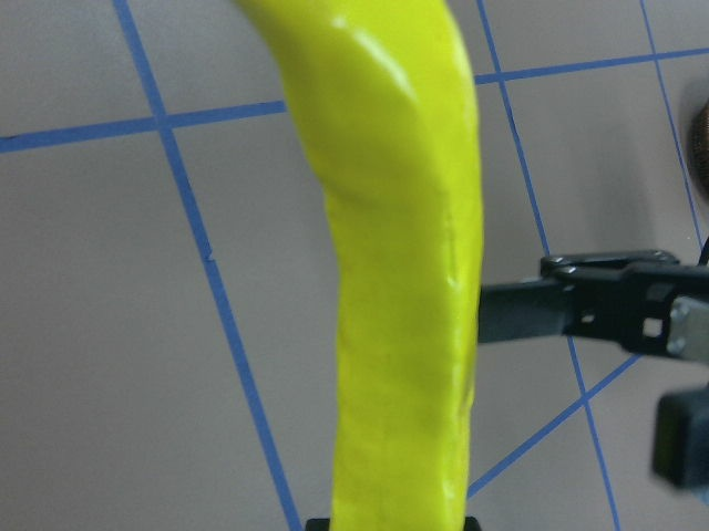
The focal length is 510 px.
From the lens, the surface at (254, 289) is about 16 in away.
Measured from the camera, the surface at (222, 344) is 15 in away.
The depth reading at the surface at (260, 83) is 17 in.
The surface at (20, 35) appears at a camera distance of 13 in.
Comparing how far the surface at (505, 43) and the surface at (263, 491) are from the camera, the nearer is the surface at (263, 491).
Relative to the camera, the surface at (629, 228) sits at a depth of 28 in.
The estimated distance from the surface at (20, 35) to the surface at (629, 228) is 28 in.
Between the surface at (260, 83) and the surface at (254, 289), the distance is 7 in.
